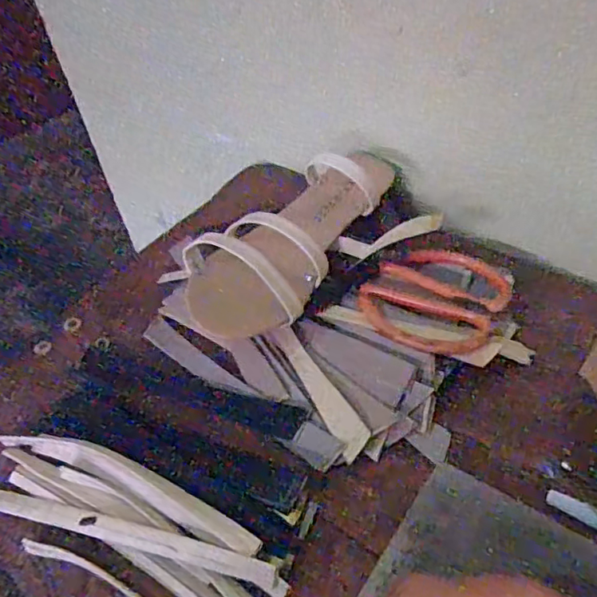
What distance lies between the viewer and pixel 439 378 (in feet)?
1.197

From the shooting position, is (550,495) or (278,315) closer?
(550,495)

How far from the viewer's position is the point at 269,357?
39.1 centimetres

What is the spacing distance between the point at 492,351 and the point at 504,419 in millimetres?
43

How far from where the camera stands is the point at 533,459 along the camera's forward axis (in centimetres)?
34.4

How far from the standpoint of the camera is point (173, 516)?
0.319 meters

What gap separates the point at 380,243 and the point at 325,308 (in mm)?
73

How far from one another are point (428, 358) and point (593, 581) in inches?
5.76

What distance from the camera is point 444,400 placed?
1.189ft

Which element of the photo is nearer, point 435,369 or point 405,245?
point 435,369

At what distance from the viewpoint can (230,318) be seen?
0.403 meters

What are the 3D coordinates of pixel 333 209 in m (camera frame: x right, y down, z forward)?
(0.028, -0.072, 0.460)

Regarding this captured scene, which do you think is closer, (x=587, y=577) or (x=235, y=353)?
(x=587, y=577)

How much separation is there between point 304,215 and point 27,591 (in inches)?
12.20

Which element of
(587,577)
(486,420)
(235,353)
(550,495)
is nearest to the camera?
(587,577)

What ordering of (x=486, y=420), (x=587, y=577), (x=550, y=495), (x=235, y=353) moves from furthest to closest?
1. (x=235, y=353)
2. (x=486, y=420)
3. (x=550, y=495)
4. (x=587, y=577)

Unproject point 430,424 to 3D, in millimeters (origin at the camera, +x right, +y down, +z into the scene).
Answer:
(84, 80, 360)

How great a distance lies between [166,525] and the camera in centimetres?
31.4

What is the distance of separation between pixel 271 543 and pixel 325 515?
0.117ft

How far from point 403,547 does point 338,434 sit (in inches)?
2.92

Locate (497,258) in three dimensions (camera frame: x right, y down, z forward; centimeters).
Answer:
(15.5, -3.1, 44.3)

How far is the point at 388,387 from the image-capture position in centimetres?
36.2

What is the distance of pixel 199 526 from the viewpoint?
0.315 metres
